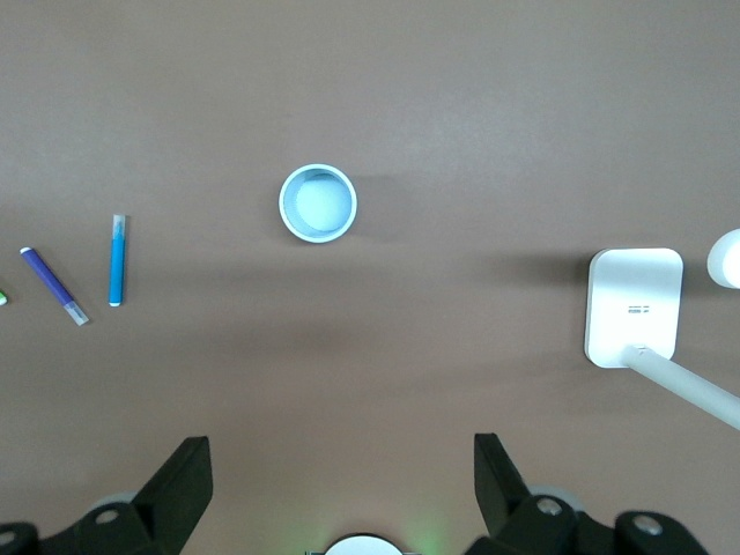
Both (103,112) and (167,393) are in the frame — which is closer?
(103,112)

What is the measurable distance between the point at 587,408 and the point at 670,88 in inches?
17.70

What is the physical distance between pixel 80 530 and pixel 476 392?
0.607 m

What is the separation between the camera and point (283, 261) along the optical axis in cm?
62.9

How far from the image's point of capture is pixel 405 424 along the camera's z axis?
0.668m

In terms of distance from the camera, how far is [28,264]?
641 mm

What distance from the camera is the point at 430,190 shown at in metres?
0.605

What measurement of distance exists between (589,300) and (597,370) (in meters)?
0.108

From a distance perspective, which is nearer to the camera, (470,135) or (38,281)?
(470,135)

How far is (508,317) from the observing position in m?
0.633

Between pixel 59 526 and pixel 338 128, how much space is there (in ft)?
2.523

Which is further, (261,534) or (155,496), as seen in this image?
(261,534)

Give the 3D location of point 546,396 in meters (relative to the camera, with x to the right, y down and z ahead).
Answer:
(0.254, 0.171, 0.653)

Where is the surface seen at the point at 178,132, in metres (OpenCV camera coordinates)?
(-0.262, -0.198, 0.600)

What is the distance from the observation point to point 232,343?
65.4cm

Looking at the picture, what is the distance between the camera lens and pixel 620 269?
0.604 meters

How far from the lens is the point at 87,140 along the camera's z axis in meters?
0.606
